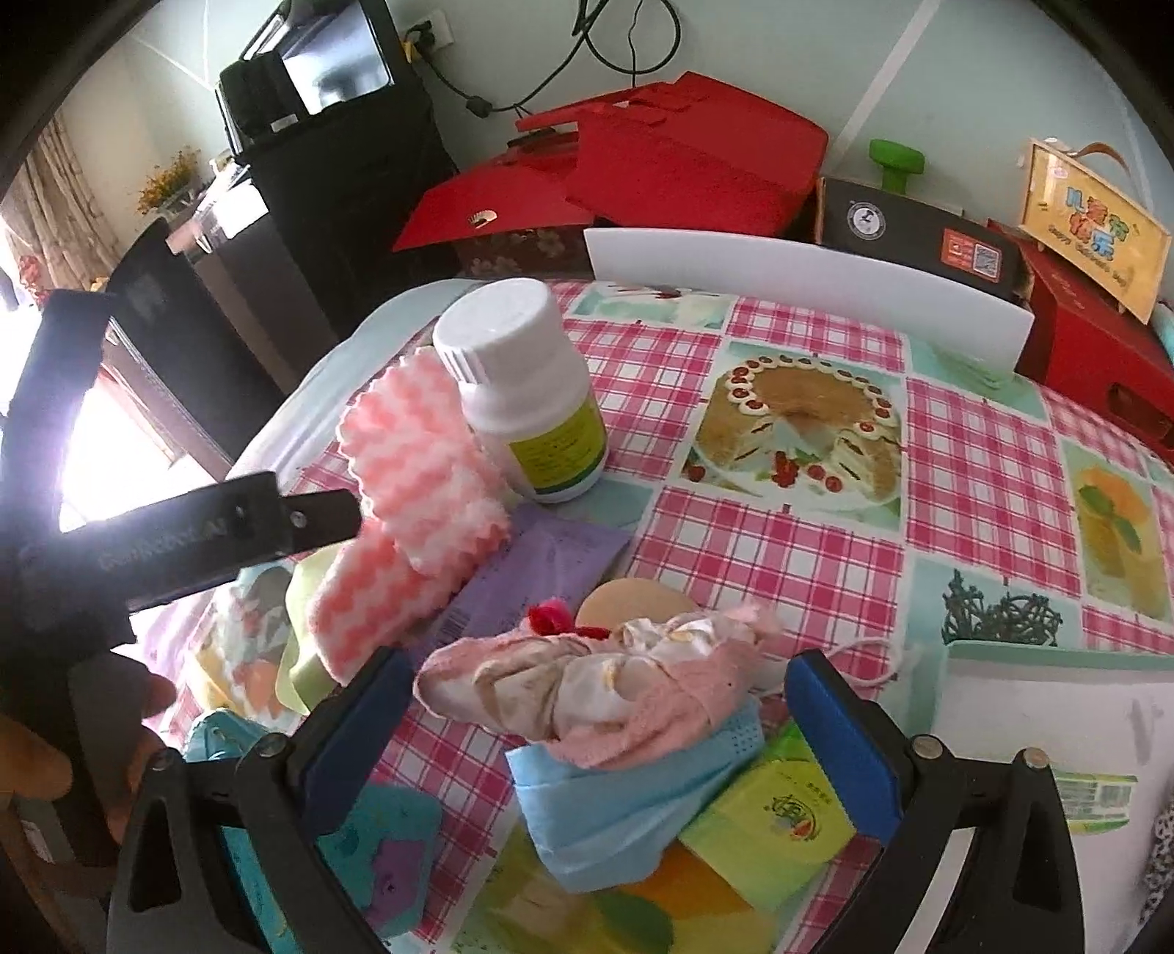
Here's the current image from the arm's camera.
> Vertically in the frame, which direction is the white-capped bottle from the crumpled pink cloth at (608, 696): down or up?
Up.
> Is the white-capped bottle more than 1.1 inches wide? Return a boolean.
True
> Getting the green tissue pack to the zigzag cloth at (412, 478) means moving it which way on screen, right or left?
Left.
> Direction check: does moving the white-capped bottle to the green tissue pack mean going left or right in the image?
Right.
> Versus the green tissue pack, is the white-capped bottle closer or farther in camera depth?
Farther.
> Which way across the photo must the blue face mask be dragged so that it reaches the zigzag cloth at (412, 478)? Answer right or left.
Left.
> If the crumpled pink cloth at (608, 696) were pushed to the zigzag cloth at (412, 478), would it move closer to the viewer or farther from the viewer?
Farther.
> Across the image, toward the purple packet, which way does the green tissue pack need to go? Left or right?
Left.
